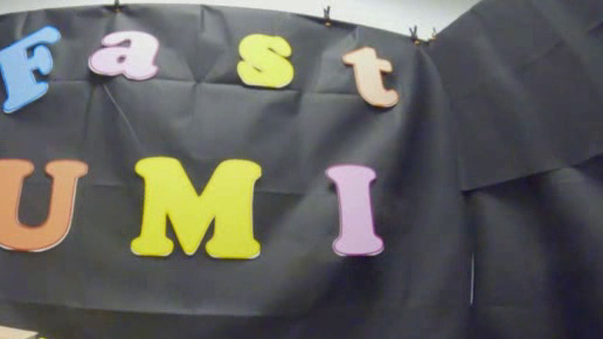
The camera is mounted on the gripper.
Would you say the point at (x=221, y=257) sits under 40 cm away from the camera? no
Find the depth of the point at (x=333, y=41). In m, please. The camera is 1.116 m from the point at (x=333, y=41).
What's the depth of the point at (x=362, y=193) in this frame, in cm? The depth is 95.5 cm.
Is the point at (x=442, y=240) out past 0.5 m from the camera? yes
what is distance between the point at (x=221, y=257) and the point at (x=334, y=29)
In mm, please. Somewhere around 868 mm.
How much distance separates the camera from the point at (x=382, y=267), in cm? Looks like 91.4 cm.
